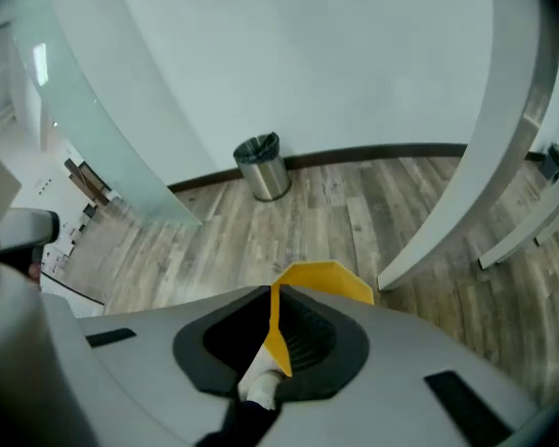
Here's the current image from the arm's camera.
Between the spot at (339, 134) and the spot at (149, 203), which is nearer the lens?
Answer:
spot at (339, 134)
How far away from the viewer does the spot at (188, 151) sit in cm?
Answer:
92.0
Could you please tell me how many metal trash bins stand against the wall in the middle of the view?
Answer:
There is one metal trash bin.
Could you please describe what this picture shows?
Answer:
A wide-angle view of a room with wood-look flooring and pale walls, with a metal trash bin by the wall and a black and yellow gripper in front of a light-coloured surface.
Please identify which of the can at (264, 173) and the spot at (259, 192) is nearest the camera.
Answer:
can at (264, 173)
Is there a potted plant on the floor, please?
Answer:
No, there isn't.
